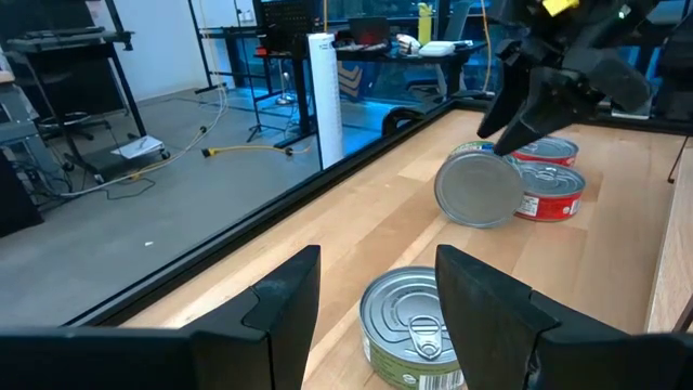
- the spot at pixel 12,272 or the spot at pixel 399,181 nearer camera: the spot at pixel 399,181
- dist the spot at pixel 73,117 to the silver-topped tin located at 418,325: 3.84 m
